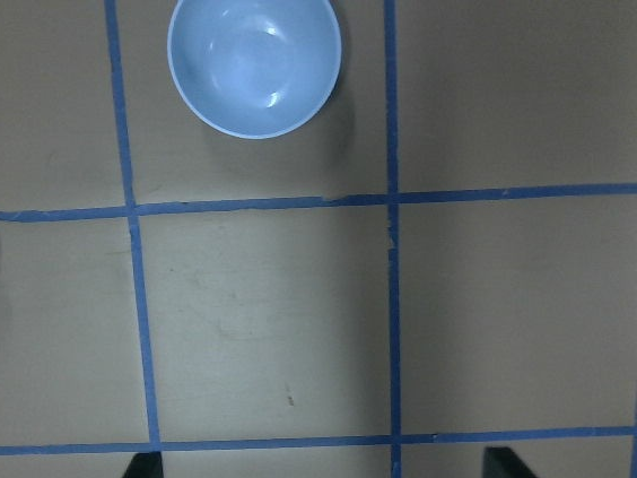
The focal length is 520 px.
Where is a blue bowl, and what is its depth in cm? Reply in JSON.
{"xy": [254, 62], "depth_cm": 45.2}
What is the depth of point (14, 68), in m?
0.465
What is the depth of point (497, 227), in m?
0.484
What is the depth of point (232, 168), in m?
0.479
